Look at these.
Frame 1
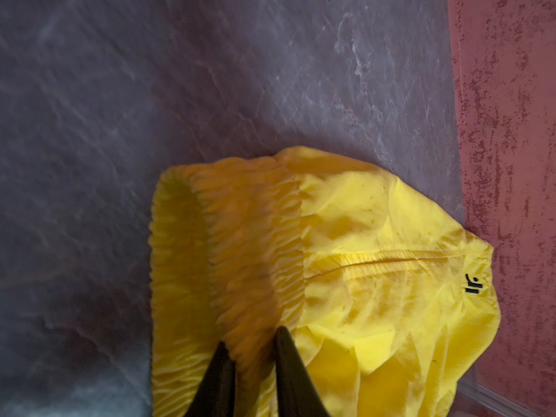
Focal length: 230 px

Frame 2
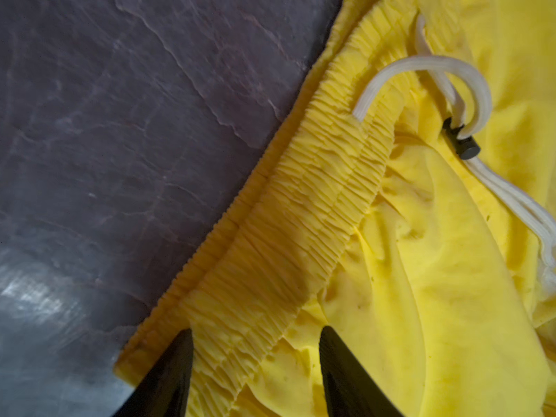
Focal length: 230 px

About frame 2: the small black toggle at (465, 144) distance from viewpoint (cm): 13
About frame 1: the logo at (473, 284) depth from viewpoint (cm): 38
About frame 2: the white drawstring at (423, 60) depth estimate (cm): 11
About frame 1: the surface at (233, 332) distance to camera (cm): 8
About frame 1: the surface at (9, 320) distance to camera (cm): 6
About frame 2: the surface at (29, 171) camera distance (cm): 7
